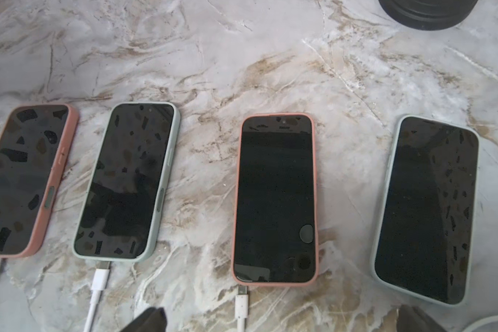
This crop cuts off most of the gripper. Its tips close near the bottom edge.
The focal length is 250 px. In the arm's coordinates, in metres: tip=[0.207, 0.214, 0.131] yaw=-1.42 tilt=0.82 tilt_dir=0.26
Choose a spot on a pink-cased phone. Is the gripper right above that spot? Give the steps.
Pink-cased phone: at (49, 110)
Where the gripper would land: (300, 296)
Offset right in the image: about -0.267 m
Offset up in the image: about 0.166 m
Image right, in the arm's axes = (cos(yaw), sin(yaw)) = (cos(-1.42), sin(-1.42)) = (0.150, -0.989)
Image up, in the arm's axes = (-sin(yaw), cos(yaw)) = (0.989, 0.150)
Move = offset right * image right + offset up * image up = -0.267 * (0.150, -0.989) + 0.166 * (0.989, 0.150) = (0.124, 0.289) m
Target = tip + move = (0.207, 0.214) + (0.124, 0.289) = (0.331, 0.503) m
Length of the move = sqrt(0.124^2 + 0.289^2) = 0.314 m
Lined up (within 0.02 m)? 0.314 >= 0.02, so no
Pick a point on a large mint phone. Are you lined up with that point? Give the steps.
Large mint phone: at (122, 208)
Where the gripper would land: (300, 296)
Offset right in the image: about -0.162 m
Offset up in the image: about 0.066 m
Image right, in the arm's axes = (cos(yaw), sin(yaw)) = (cos(-1.42), sin(-1.42)) = (0.150, -0.989)
Image up, in the arm's axes = (-sin(yaw), cos(yaw)) = (0.989, 0.150)
Move = offset right * image right + offset up * image up = -0.162 * (0.150, -0.989) + 0.066 * (0.989, 0.150) = (0.041, 0.170) m
Target = tip + move = (0.207, 0.214) + (0.041, 0.170) = (0.248, 0.384) m
Length of the move = sqrt(0.041^2 + 0.170^2) = 0.175 m
Lined up (within 0.02 m)? 0.175 >= 0.02, so no
